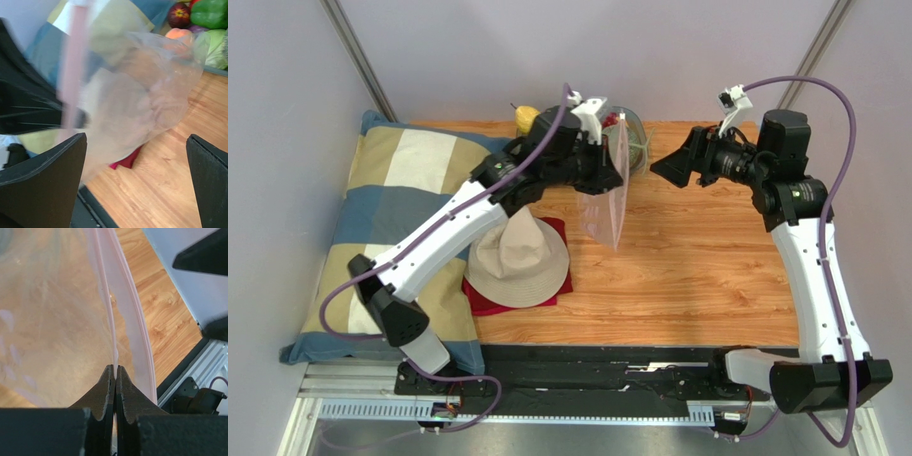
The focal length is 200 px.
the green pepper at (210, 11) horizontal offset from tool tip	right by 16.5 centimetres
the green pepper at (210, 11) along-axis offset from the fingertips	38.3 centimetres
